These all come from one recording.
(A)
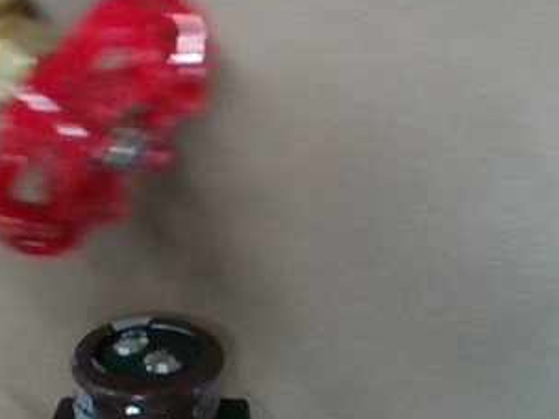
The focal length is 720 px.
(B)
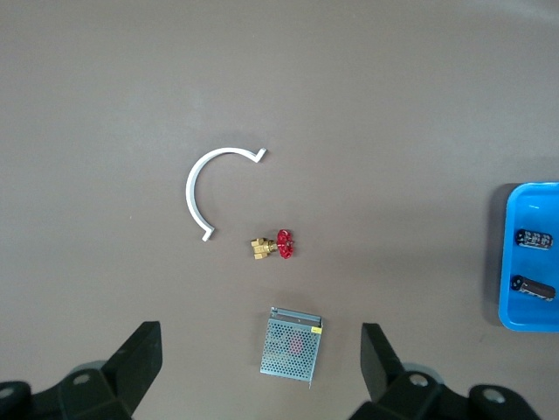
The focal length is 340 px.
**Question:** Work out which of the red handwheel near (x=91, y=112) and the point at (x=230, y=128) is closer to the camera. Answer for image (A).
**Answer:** the red handwheel near (x=91, y=112)

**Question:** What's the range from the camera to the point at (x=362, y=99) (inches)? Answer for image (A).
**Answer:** 5.8 in

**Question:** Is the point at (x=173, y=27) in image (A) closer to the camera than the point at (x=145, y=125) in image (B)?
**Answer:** yep

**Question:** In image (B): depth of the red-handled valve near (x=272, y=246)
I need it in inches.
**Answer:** 24.2 in

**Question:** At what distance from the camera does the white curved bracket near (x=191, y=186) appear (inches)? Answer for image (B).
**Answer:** 24.2 in

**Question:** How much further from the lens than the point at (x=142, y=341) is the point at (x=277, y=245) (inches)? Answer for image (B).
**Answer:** 18.2 in

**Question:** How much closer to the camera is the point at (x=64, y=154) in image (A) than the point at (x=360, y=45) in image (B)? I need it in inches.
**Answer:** 18.9 in

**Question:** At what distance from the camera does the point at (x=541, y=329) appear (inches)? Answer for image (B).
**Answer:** 23.4 in

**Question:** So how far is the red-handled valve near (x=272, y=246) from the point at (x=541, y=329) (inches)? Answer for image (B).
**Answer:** 19.6 in

